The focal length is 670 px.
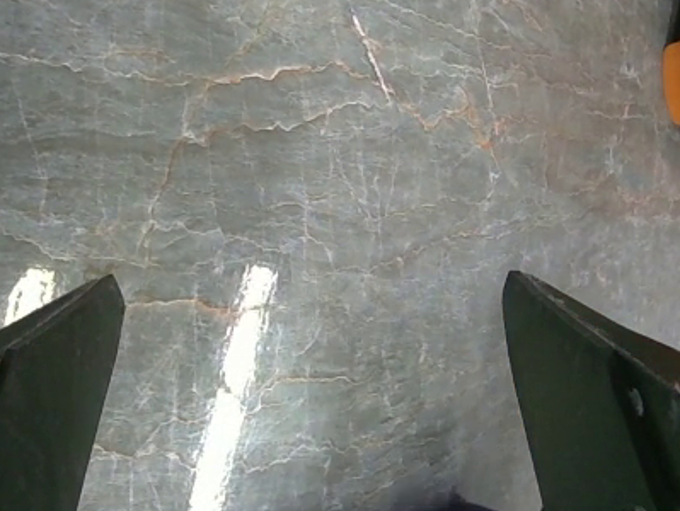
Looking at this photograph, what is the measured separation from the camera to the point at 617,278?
50.0 cm

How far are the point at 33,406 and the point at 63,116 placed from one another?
0.13 metres

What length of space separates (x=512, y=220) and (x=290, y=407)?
0.18 metres

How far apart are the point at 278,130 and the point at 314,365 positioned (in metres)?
0.10

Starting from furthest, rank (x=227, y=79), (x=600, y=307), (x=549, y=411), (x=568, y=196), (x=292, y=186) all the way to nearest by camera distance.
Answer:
1. (x=600, y=307)
2. (x=568, y=196)
3. (x=292, y=186)
4. (x=227, y=79)
5. (x=549, y=411)

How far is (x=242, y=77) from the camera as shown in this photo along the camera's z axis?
0.26m

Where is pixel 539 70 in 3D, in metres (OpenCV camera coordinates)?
(0.120, -0.111, 0.398)

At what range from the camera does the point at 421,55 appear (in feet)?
1.07

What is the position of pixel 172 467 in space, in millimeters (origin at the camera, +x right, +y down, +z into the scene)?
(-64, 80, 257)

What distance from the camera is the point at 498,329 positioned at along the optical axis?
0.40m

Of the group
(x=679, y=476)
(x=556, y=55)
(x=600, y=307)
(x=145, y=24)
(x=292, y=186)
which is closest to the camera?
(x=679, y=476)

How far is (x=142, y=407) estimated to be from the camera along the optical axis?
245 millimetres

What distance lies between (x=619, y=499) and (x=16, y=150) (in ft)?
0.62

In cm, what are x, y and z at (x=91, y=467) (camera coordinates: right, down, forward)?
(-8.7, 7.4, 23.4)

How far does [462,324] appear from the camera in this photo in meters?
0.37

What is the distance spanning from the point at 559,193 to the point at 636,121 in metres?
0.12

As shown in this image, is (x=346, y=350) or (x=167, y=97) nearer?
(x=167, y=97)

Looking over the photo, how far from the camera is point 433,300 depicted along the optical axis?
13.90 inches

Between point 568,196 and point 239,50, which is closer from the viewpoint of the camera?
point 239,50

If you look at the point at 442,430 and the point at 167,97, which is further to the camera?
the point at 442,430

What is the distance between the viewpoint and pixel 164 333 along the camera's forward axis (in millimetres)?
247

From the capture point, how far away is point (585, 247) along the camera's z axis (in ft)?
1.51

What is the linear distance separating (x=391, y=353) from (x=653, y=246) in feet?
1.01
